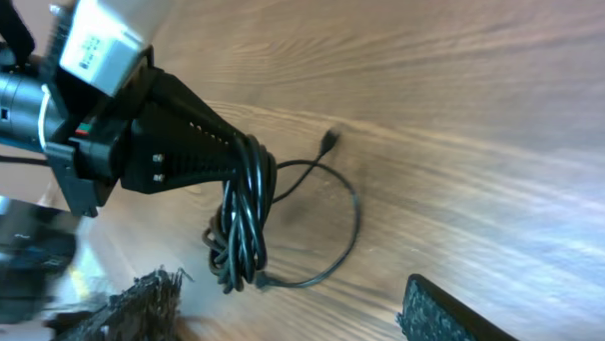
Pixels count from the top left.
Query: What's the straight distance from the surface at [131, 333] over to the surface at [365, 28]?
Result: That's roughly 44.8 centimetres.
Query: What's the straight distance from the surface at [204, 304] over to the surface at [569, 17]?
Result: That's roughly 52.5 centimetres.
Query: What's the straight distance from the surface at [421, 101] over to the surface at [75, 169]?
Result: That's roughly 31.6 centimetres.
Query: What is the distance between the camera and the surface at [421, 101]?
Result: It's roughly 34.8 centimetres from the lens.
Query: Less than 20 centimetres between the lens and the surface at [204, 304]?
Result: No
